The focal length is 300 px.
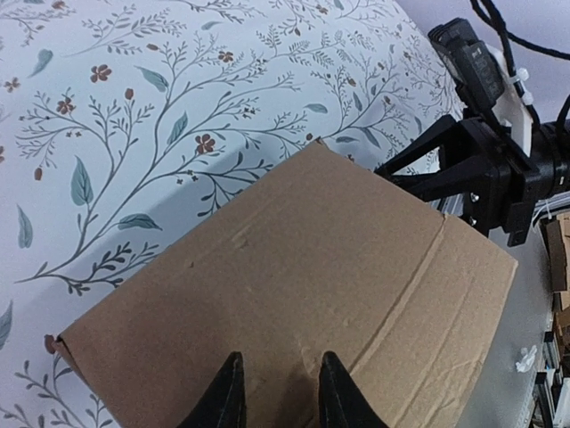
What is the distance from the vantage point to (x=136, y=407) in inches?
3.28

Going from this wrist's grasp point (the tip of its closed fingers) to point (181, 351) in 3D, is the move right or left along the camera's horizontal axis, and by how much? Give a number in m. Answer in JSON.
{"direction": "left", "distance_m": 0.038}

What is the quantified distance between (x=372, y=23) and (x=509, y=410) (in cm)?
67.5

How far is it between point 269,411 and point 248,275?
5.5 cm

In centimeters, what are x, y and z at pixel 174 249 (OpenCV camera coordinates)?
(-4.9, 1.8, 13.1)

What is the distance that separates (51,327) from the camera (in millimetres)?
128

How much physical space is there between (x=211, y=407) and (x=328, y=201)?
0.11 meters

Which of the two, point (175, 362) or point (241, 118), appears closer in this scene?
point (175, 362)

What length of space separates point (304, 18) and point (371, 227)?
27.6cm

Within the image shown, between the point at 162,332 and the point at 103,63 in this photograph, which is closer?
the point at 162,332

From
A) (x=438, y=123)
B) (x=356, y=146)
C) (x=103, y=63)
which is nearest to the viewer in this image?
(x=103, y=63)

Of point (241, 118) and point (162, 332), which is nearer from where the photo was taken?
point (162, 332)

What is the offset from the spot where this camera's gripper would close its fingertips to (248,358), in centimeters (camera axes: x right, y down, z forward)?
(-1.2, 0.1, 0.8)

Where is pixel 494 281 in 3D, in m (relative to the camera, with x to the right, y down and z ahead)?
(0.110, 0.037, 0.128)

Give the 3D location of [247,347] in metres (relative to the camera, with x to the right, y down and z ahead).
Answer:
(-0.013, 0.051, 0.103)

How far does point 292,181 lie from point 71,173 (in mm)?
135

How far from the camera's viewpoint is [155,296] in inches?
4.51

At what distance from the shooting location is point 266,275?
12.4 cm

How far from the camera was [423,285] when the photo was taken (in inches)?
4.93

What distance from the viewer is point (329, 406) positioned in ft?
0.23

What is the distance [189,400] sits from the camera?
0.09m

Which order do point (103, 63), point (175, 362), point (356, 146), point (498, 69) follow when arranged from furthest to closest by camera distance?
point (356, 146)
point (103, 63)
point (498, 69)
point (175, 362)

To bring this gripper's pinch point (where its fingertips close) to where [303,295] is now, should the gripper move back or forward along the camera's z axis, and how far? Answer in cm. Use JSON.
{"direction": "forward", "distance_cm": 2.6}

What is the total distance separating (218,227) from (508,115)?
0.636 ft

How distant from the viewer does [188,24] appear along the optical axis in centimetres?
22.2

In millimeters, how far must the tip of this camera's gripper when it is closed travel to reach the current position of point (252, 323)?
23

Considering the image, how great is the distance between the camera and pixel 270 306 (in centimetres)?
11.5
